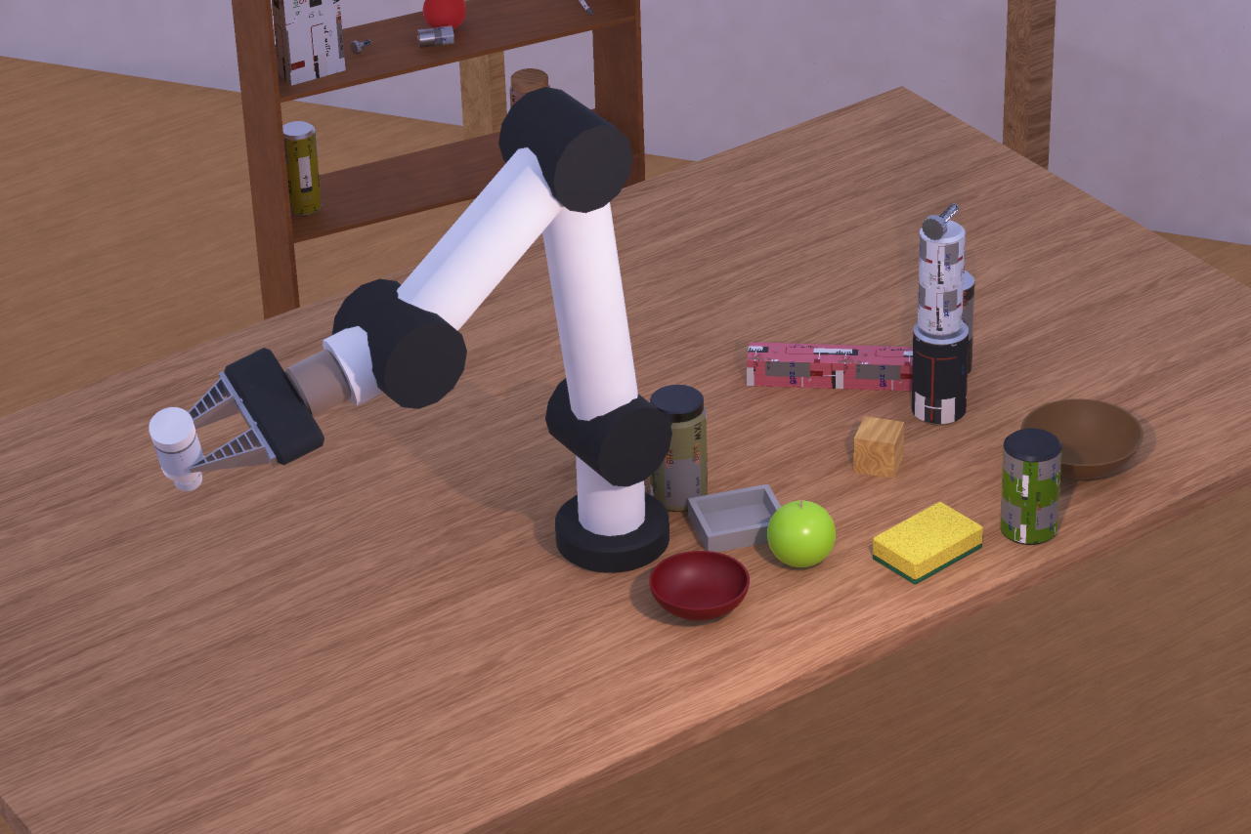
How far off is the bolt seen at (938, 224) from whoever took this picture?
1. 12.8 ft 2. 6.3 ft
=> 1.
Estimate, in the real 3D scene, the distance from the can seen at (939, 376) to the bowl seen at (1089, 436).
1. 0.6 ft 2. 0.9 ft
=> 1.
Guess how far the can seen at (939, 376) is from the lens.
1. 7.4 ft 2. 13.1 ft
=> 2.
Distance of the spot at (576, 450) from the lens?
1. 12.3 ft 2. 21.2 ft 3. 36.4 ft 4. 7.2 ft
=> 1.
How far does the bowl seen at (1089, 436) lie from the point of view of this shot?
1. 13.1 ft 2. 8.0 ft
=> 1.
What's the range from the camera to the spot at (768, 669)?
1. 8.0 ft 2. 12.0 ft
=> 2.
Give an estimate of the distance between the spot at (840, 385) and the bolt seen at (938, 224).
1. 1.0 ft 2. 3.5 ft 3. 6.5 ft 4. 1.9 ft
=> 1.
Could you estimate how far the spot at (618, 228) is from the camera?
1. 14.7 ft 2. 10.1 ft
=> 1.
